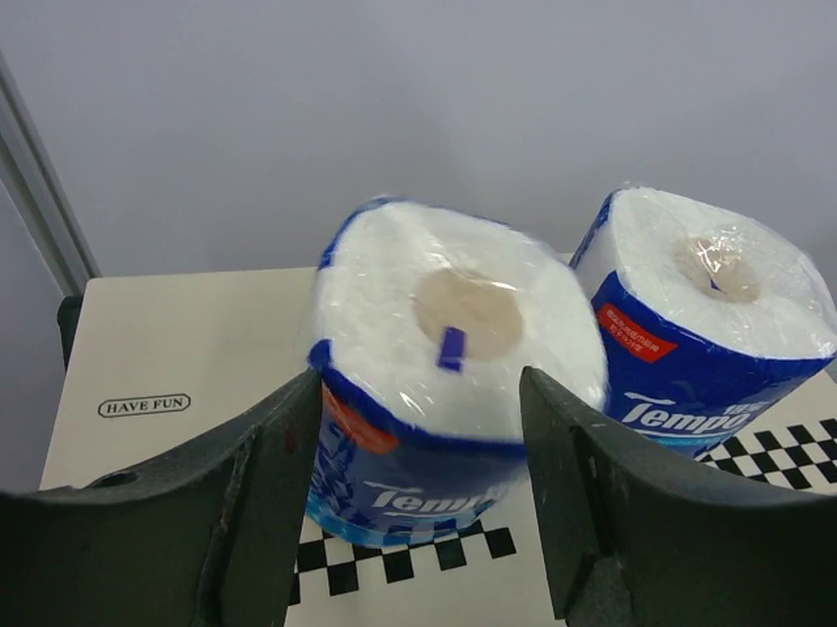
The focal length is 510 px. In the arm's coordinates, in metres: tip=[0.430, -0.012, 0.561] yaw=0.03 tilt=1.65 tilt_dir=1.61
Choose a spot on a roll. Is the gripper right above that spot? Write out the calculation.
Roll: pixel (716, 316)
Spot straight below the gripper: (387, 534)
Gap right in the image ≈ 0.117 m
Gap up in the image ≈ 0.047 m
Image right, in the arm's axes = (cos(yaw), sin(yaw)) = (cos(0.03), sin(0.03)) = (1.000, 0.030)
Image up, in the arm's axes = (-sin(yaw), cos(yaw)) = (-0.030, 1.000)
Move = gap right × image right + gap up × image up = 0.117 × (1.000, 0.030) + 0.047 × (-0.030, 1.000) = (0.116, 0.051) m
Target = tip + move = (0.430, -0.012) + (0.116, 0.051) = (0.546, 0.039) m
Length of the move = √(0.116² + 0.051²) = 0.127 m
Lined up (within 0.02 m)? 0.127 ≥ 0.02, so no
